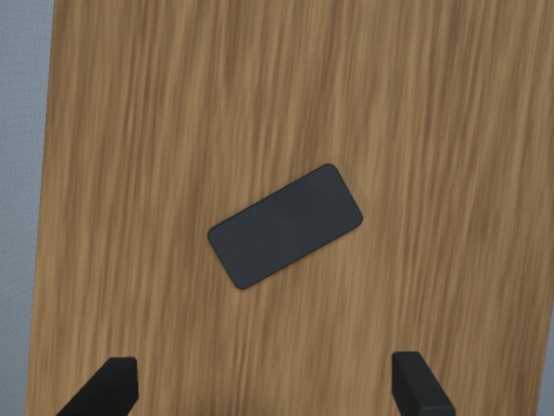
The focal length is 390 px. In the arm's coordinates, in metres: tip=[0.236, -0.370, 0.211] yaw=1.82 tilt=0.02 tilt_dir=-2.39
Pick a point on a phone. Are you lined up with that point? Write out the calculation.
Phone: pixel (285, 226)
Going straight down, the gripper lands at: (289, 230)
Gap right in the image ≈ -0.003 m
Gap up in the image ≈ 0.004 m
Image right, in the arm's axes = (cos(yaw), sin(yaw)) = (cos(1.82), sin(1.82)) = (-0.247, 0.969)
Image up, in the arm's axes = (-sin(yaw), cos(yaw)) = (-0.969, -0.247)
Move = gap right × image right + gap up × image up = -0.003 × (-0.247, 0.969) + 0.004 × (-0.969, -0.247) = (-0.003, -0.004) m
New position = tip + move = (0.236, -0.370) + (-0.003, -0.004) = (0.233, -0.374) m
Distance to move = √((-0.003)² + (-0.004)²) = 0.005 m
Lined up (within 0.02 m)? 0.005 < 0.02, so yes
